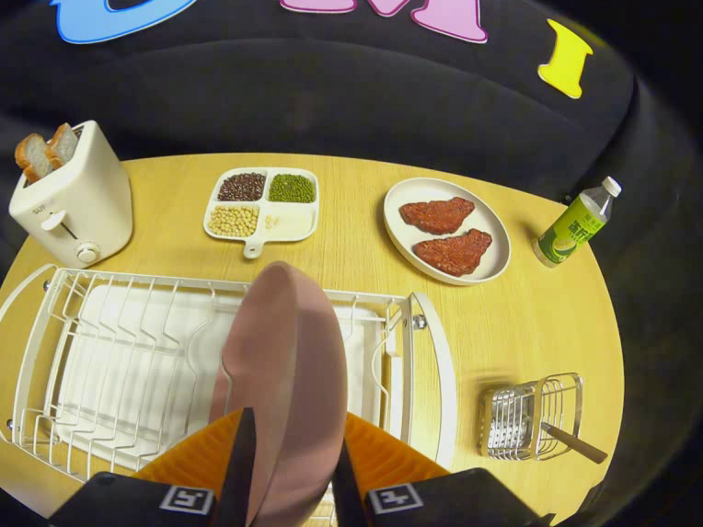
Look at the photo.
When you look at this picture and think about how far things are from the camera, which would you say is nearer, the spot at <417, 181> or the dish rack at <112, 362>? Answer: The dish rack at <112, 362>
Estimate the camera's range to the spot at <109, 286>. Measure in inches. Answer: About 10.9 inches
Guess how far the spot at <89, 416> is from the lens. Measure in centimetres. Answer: About 19.1 centimetres
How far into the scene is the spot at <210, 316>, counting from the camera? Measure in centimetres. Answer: About 29.2 centimetres
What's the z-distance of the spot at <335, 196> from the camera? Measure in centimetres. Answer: About 45.1 centimetres
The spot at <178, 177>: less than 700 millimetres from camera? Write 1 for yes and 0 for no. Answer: 1
